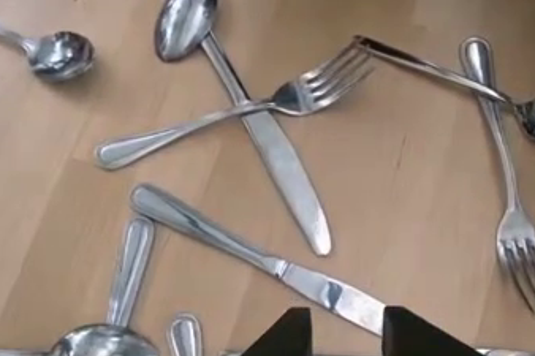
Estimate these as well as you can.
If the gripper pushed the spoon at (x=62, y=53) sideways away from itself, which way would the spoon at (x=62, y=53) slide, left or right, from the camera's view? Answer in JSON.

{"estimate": "left"}

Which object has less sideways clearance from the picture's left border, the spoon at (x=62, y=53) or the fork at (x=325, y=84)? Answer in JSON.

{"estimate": "the spoon"}

